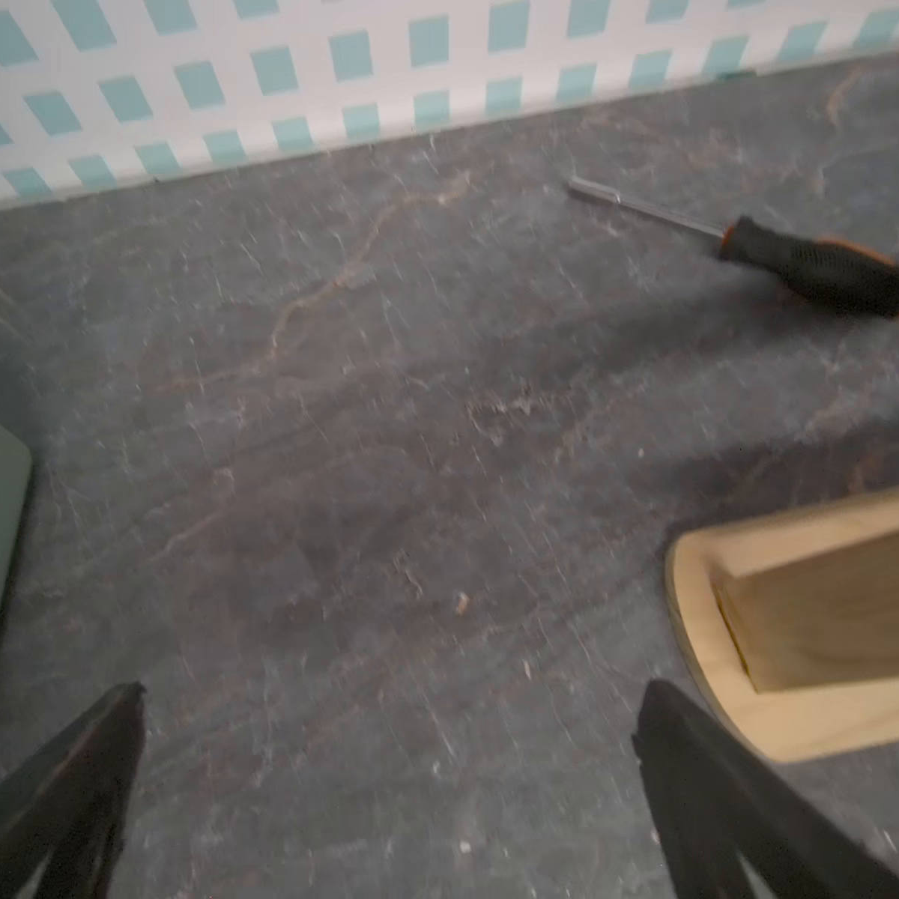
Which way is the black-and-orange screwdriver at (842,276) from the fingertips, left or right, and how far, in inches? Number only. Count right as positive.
+9.6

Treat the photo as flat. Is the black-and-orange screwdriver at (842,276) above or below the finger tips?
Above.

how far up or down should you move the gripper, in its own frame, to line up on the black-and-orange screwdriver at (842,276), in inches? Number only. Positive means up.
+1.5

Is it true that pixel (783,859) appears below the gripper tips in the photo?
Yes.

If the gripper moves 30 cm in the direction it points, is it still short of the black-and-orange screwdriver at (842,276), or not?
No.

